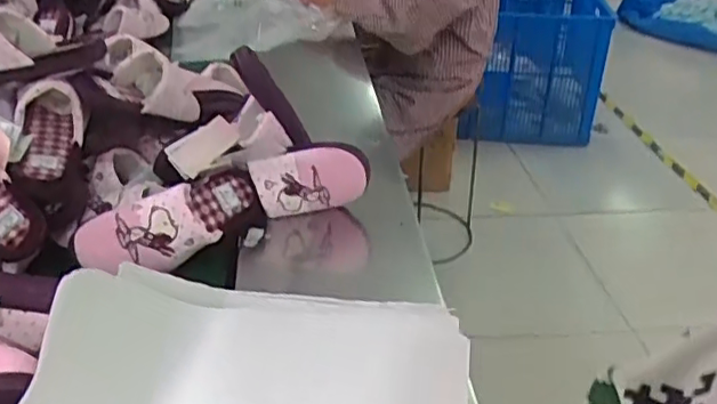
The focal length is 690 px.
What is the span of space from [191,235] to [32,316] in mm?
193

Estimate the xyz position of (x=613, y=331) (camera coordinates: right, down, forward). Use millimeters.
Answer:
(617, 313, 1663)

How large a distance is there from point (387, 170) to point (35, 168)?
1.907 feet

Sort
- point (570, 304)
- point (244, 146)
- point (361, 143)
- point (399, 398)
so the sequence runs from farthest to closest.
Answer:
point (570, 304), point (361, 143), point (244, 146), point (399, 398)

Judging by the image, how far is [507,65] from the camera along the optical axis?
8.144 ft

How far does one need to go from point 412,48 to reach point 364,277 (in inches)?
29.83

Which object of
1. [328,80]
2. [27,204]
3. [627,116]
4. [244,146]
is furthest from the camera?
[627,116]

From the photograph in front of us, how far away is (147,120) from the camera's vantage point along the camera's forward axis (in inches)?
37.02

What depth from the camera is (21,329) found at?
689 millimetres

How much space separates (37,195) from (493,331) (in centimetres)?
163.5

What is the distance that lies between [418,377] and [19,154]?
1.779 feet

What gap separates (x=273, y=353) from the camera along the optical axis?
675mm

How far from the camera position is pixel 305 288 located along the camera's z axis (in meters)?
0.946

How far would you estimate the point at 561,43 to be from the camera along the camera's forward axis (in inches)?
95.78

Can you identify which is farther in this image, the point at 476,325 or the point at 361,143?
the point at 476,325

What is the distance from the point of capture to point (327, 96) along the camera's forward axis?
4.782ft

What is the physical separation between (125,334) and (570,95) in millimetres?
2309

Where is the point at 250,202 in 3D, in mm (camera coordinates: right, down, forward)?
(-142, 1, 905)

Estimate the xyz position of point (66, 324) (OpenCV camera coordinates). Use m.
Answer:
(-0.272, 0.115, 0.642)

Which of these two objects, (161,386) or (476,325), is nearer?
(161,386)

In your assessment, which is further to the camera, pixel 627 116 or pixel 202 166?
pixel 627 116

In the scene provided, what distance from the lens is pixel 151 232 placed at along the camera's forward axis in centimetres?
79.5

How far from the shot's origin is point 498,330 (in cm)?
217.7
